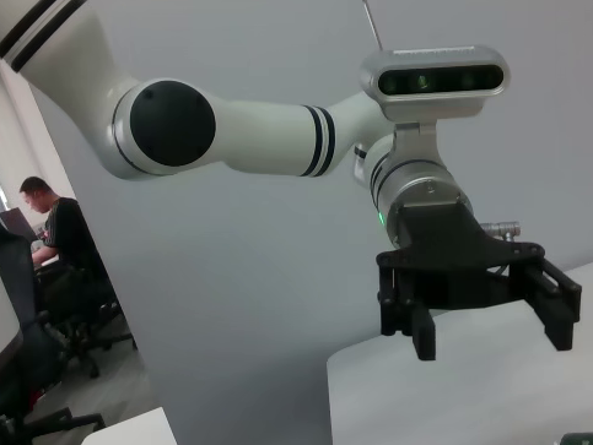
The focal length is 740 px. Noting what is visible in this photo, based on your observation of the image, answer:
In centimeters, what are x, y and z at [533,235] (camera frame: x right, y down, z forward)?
(29.5, 1.7, 92.0)

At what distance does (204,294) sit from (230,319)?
0.044 meters

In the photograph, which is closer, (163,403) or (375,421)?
(375,421)

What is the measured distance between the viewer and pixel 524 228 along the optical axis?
0.920 metres

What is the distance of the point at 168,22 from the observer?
869mm

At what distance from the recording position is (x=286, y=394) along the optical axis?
3.095 ft

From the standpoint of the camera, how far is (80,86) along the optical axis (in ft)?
1.631

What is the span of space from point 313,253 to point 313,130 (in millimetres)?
381

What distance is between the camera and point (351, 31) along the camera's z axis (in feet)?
2.878

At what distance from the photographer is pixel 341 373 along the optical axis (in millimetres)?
851

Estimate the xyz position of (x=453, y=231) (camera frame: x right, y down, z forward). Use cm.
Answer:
(10.1, 0.6, 47.6)

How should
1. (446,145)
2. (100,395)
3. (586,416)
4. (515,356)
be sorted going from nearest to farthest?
1. (586,416)
2. (515,356)
3. (446,145)
4. (100,395)

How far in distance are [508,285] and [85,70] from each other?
30.5 centimetres

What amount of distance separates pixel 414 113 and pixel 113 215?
49.6 cm

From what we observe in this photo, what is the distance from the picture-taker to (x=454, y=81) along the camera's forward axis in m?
0.494

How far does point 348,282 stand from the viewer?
0.922m

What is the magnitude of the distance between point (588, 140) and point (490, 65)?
478mm

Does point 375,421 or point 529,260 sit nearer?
point 529,260

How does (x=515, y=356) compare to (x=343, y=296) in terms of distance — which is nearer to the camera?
(x=515, y=356)

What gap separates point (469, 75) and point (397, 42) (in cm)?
40.7

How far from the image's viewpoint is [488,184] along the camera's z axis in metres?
0.910

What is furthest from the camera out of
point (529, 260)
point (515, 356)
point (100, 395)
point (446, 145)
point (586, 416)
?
point (100, 395)

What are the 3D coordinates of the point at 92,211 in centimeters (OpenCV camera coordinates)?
(-24.3, -1.3, 89.8)
